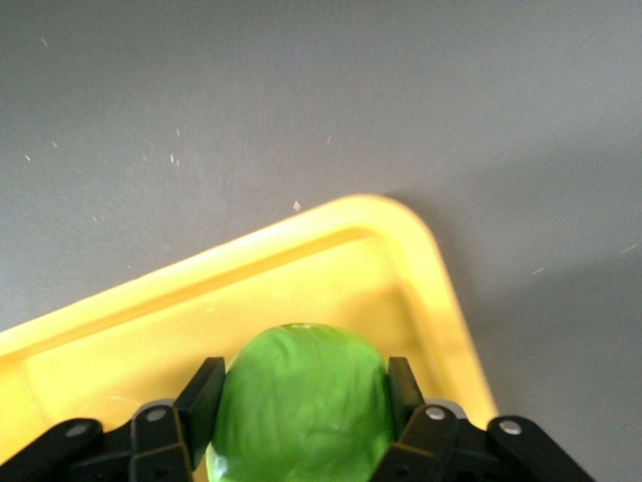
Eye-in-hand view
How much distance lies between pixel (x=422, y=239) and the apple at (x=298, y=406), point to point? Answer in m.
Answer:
0.101
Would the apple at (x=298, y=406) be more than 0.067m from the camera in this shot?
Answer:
yep
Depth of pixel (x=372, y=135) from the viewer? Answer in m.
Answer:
0.209
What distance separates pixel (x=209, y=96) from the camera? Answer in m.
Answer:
0.221
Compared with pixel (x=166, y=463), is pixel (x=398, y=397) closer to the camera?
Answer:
nope
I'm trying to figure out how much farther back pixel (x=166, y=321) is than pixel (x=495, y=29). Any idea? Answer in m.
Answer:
0.059
